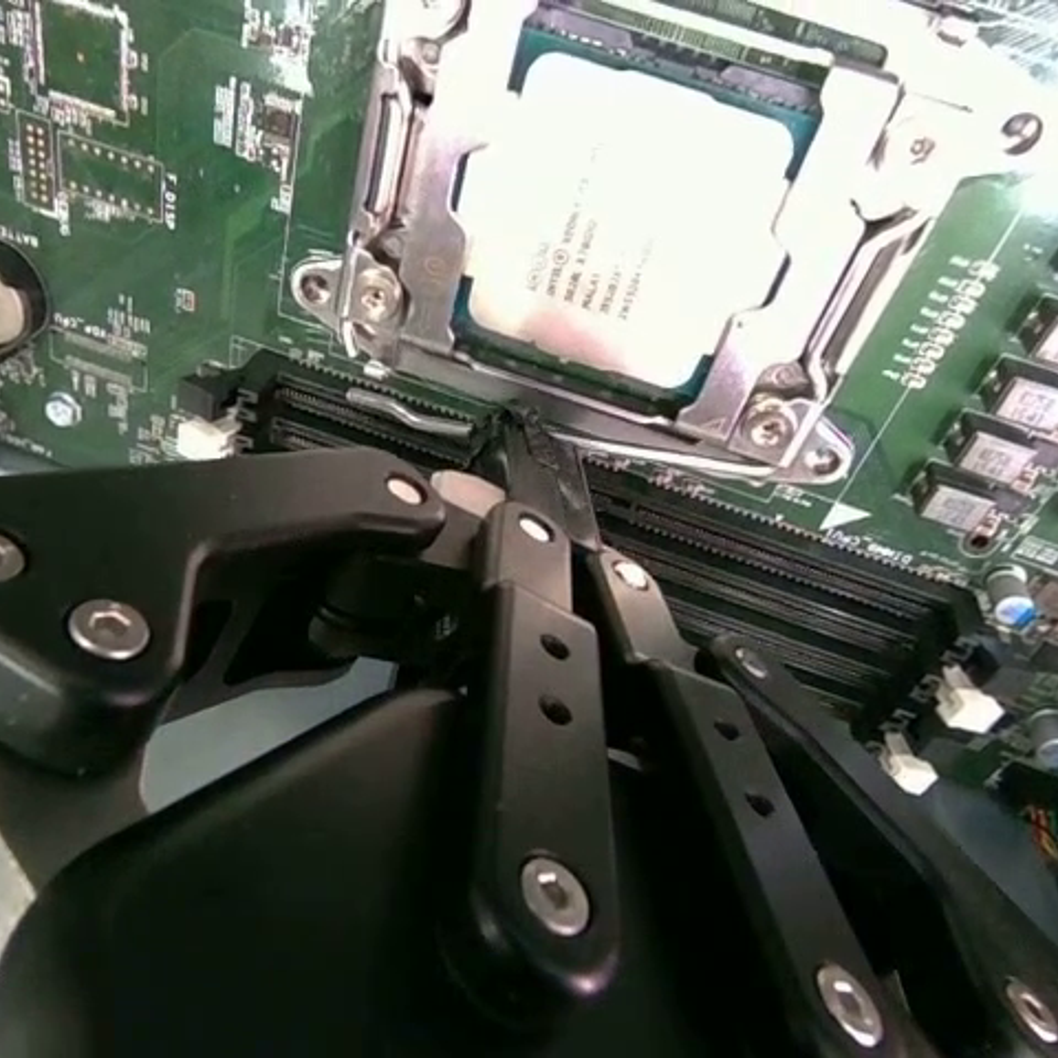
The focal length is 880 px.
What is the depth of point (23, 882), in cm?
6.2
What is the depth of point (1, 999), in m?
0.051
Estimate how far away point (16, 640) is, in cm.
6.7
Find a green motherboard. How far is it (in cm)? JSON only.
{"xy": [139, 245], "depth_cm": 16.3}
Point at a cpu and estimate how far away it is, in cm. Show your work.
Location: (633, 210)
Opposite edges: (468, 173), (775, 270)
Size in the image = √((775 − 468)² + (270 − 173)²) = 322 px
True size ≈ 4.9 cm
Depth = focal length × true size / size in the image = 880 × 4.9 / 322 = 13.4 cm
